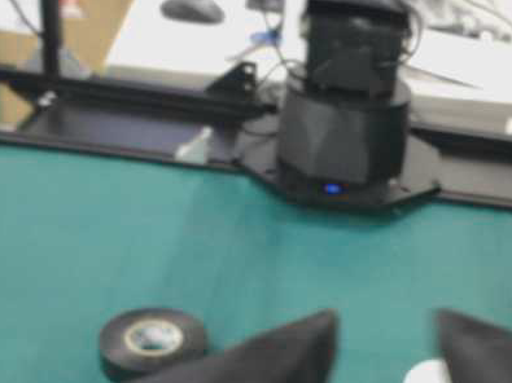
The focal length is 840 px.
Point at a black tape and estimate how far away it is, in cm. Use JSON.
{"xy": [152, 342], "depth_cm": 55.2}
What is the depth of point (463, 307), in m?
0.672
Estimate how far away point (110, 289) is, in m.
0.619
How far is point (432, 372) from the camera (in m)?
0.531
